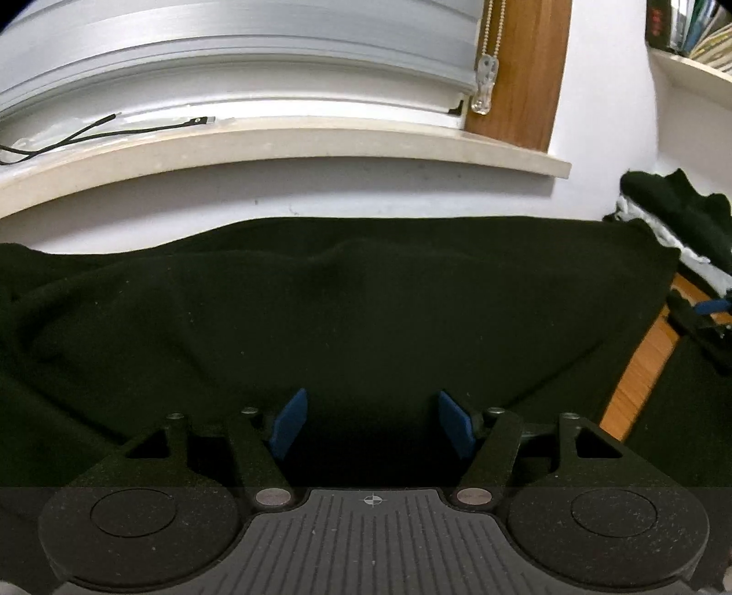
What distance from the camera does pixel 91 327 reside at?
142 mm

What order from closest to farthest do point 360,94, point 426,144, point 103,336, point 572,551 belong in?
point 572,551, point 103,336, point 426,144, point 360,94

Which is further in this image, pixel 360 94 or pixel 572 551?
pixel 360 94

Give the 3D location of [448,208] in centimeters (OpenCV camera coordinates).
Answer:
(9.2, -13.4, 41.7)

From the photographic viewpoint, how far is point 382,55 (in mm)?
318

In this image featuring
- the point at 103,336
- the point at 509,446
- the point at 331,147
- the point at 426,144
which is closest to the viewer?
the point at 509,446

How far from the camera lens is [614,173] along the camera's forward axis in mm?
564

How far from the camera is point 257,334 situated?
0.601 feet

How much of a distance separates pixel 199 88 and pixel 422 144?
24.2 cm

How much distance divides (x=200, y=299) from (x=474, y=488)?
0.568 feet

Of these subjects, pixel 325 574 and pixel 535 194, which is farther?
pixel 535 194

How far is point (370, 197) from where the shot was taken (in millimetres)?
359

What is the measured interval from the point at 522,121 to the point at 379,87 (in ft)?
0.629

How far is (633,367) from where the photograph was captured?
0.218 m

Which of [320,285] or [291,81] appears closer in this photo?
[320,285]

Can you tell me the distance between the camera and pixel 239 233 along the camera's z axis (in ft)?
0.861

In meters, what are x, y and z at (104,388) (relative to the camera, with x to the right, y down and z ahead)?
(-0.142, 0.039, 0.137)

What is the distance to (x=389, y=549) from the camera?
4.6cm

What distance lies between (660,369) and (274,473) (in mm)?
304

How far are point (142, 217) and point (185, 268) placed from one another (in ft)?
0.445

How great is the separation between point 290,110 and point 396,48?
15.0cm

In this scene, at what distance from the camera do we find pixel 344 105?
359 millimetres

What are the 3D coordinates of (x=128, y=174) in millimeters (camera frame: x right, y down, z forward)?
(-185, -105, 193)
